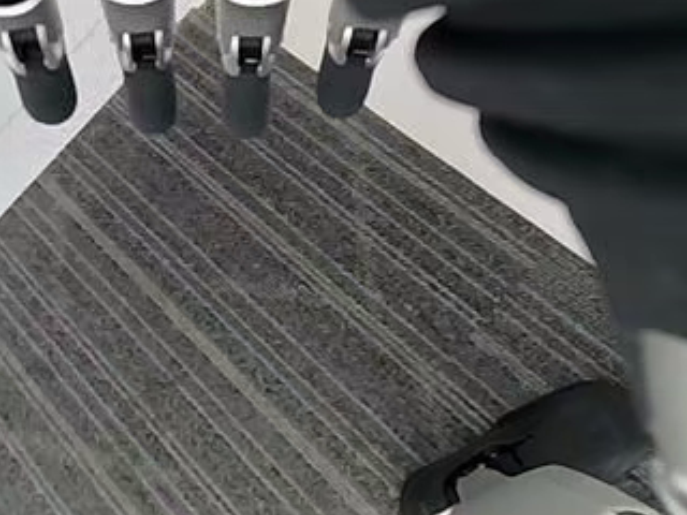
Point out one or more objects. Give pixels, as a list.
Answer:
- grey floor (84,391)

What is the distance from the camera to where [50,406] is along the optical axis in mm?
622

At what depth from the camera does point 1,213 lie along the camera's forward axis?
0.668m

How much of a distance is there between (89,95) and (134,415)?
0.322 metres

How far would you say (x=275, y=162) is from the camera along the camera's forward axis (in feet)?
2.019

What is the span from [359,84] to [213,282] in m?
0.466

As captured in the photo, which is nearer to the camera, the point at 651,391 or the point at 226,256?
the point at 651,391

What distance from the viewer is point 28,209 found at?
2.135 ft

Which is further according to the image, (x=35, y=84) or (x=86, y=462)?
(x=86, y=462)

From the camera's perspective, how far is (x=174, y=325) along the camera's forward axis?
2.002ft

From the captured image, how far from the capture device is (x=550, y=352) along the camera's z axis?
561mm

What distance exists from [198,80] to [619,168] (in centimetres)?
61.7

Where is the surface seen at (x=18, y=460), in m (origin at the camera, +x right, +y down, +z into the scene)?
(-0.309, 0.194, 0.621)

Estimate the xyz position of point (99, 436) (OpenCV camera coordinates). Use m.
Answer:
(-0.225, 0.166, 0.611)

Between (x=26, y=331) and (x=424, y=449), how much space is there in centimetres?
38.8

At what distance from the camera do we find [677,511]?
0.363ft

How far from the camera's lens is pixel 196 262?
0.614 m

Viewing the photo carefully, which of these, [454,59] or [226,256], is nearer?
[454,59]
